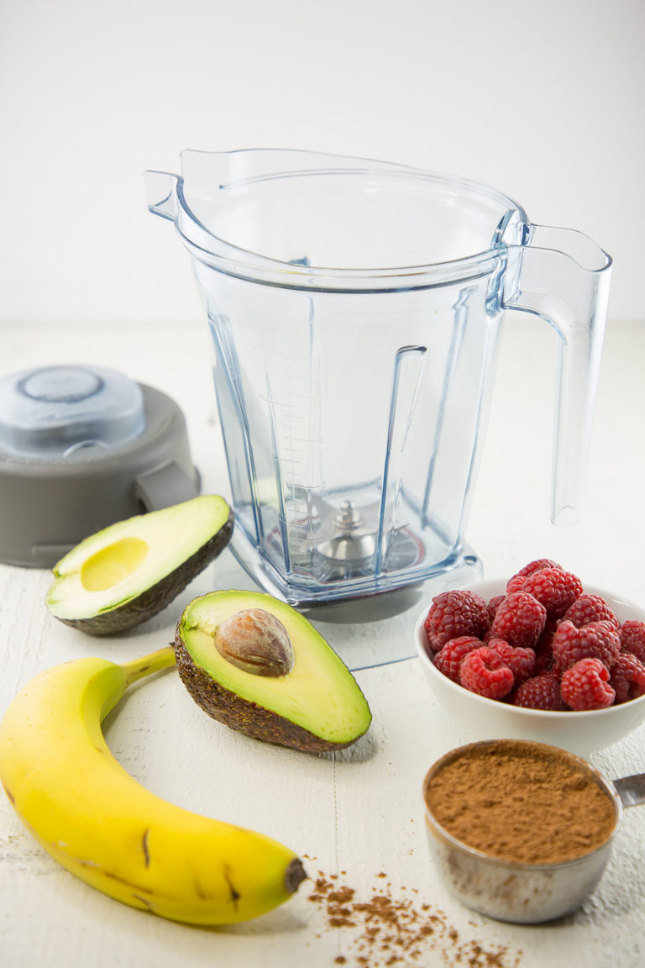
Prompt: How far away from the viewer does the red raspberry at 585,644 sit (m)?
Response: 0.579 m

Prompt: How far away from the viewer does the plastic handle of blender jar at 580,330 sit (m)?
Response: 0.634 m

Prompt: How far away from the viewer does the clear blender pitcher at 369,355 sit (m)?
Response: 0.646 m

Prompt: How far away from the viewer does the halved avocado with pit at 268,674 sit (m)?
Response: 0.604 m

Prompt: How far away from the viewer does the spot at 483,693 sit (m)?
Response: 0.583 m

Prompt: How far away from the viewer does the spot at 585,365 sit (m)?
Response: 0.641 m

